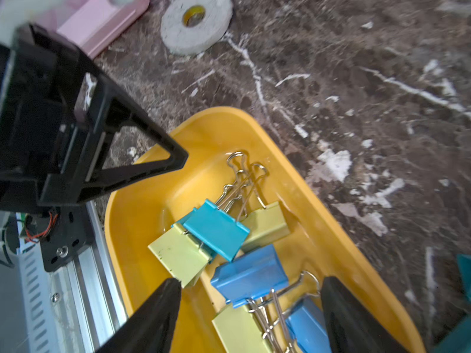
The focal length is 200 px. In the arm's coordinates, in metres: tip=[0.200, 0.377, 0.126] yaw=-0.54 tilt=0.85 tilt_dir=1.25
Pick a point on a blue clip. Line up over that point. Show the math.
Blue clip: at (249, 275)
Going straight down, the gripper lands at: (267, 277)
Error right in the picture ≈ -0.014 m
Error up in the picture ≈ 0.001 m
Picture right, in the arm's axes = (cos(yaw), sin(yaw)) = (cos(-0.54), sin(-0.54)) = (0.858, -0.514)
Picture up, in the arm's axes = (-sin(yaw), cos(yaw)) = (0.514, 0.858)
Move = error right × picture right + error up × picture up = -0.014 × (0.858, -0.514) + 0.001 × (0.514, 0.858) = (-0.011, 0.008) m
Goal = tip + move = (0.200, 0.377) + (-0.011, 0.008) = (0.189, 0.385) m
Distance to move = √((-0.011)² + 0.008²) = 0.014 m
Lined up already (within 0.02 m)? 0.014 < 0.02, so yes
